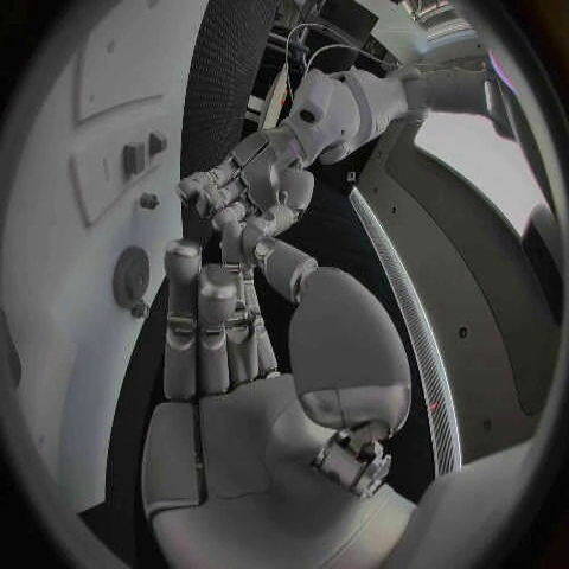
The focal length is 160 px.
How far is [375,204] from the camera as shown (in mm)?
1993

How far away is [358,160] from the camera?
2146 mm

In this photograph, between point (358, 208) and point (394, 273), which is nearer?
point (394, 273)

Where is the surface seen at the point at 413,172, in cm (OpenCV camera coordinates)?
(159.9, -106.6, 134.8)

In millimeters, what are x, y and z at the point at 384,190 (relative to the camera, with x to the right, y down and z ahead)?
(1467, -1044, 1819)

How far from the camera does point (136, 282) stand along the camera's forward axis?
140 millimetres

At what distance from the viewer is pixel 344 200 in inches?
92.75

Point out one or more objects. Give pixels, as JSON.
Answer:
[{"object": "board", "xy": [71, 298]}]

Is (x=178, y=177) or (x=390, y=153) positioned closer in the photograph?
(x=178, y=177)

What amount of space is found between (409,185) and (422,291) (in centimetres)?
103.6

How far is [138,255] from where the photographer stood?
0.141 meters

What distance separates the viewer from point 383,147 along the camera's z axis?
73.15 inches

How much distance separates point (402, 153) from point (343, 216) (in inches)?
45.42

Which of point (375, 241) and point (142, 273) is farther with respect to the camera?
point (375, 241)

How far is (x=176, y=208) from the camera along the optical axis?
0.226 m

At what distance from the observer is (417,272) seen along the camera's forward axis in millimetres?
1256

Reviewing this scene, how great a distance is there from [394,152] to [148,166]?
2.723 meters

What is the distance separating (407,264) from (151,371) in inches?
79.43
